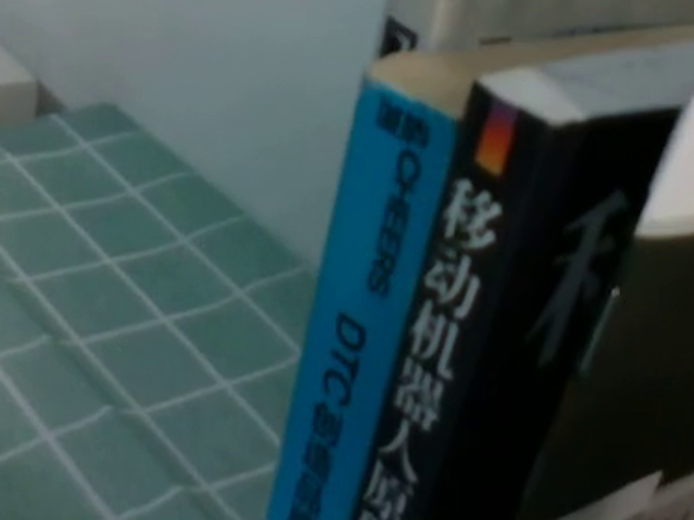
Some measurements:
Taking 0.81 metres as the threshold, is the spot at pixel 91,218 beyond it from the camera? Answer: No
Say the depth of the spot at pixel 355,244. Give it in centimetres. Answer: Close to 17.8 centimetres.
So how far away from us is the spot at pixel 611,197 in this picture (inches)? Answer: I'd estimate 6.0 inches.
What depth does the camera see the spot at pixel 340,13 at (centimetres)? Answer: Approximately 56.2 centimetres.
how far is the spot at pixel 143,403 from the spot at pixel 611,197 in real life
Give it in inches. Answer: It comes to 15.2 inches.
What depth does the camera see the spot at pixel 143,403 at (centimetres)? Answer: It's 51.0 centimetres away.
